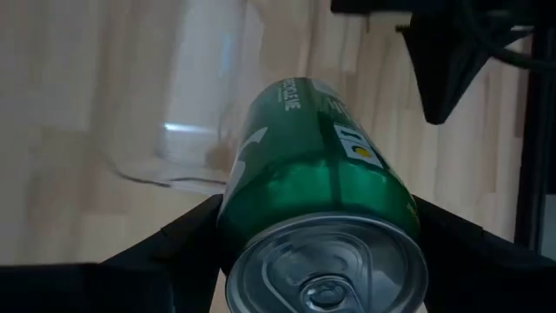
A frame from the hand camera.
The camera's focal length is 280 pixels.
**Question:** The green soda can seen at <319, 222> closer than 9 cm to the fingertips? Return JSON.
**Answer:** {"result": true}

